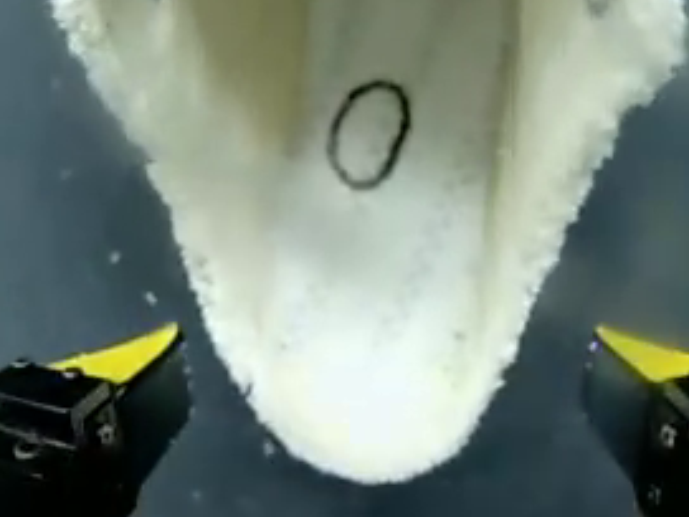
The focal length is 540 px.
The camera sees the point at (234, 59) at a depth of 0.112 m.
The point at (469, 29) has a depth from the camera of 0.144 m.
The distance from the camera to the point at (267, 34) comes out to 0.128 m.
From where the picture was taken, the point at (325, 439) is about 0.136 m away.
